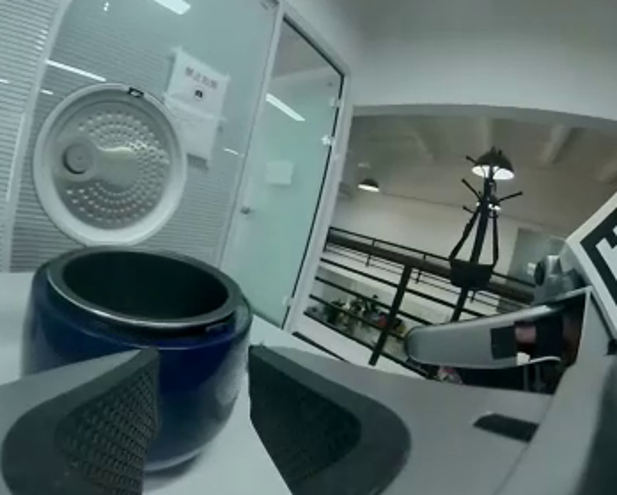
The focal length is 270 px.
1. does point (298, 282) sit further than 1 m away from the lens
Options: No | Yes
Yes
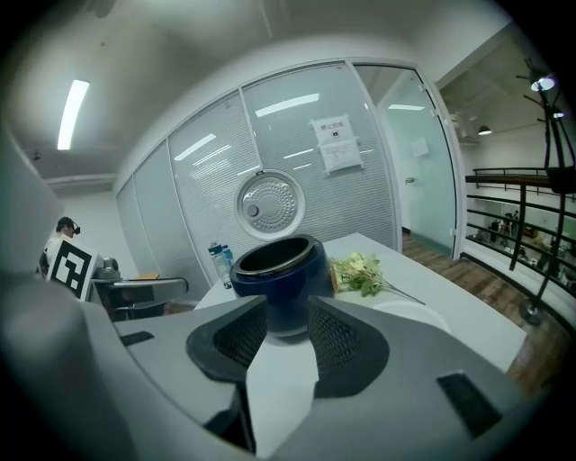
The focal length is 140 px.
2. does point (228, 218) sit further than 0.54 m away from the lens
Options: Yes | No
Yes
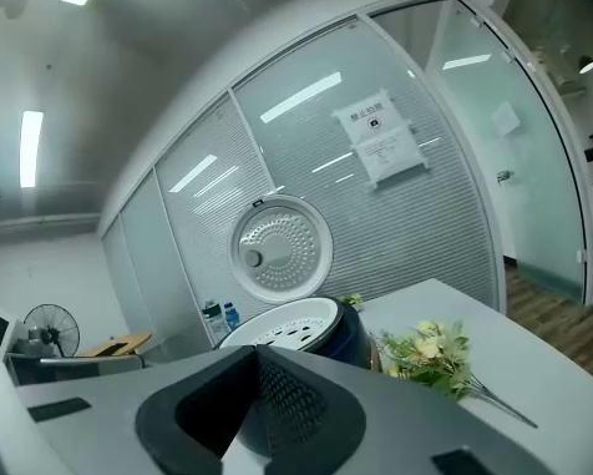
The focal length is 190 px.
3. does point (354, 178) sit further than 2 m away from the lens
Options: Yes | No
No
